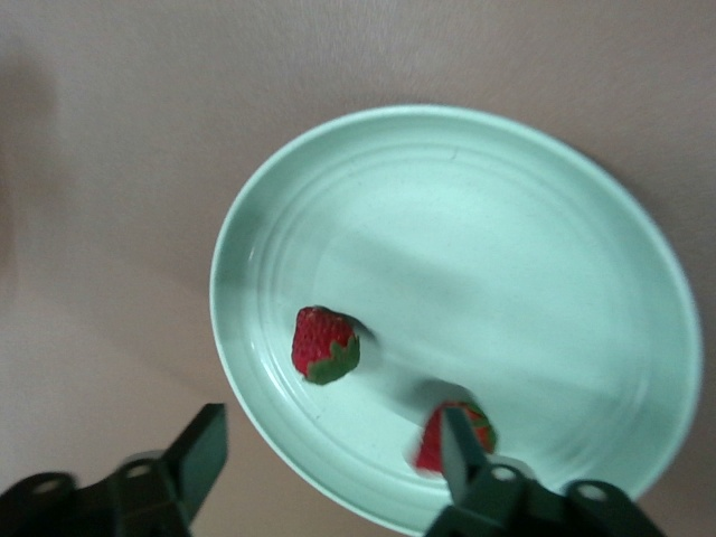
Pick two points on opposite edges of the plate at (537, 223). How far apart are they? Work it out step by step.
Actual size ≈ 19.3 cm
Opposite edges: (219, 353), (682, 273)
Apparent size = √((682 - 219)² + (353 - 273)²) = 470 px
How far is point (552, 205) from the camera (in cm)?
15.5
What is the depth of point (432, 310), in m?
0.191
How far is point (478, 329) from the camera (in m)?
0.186
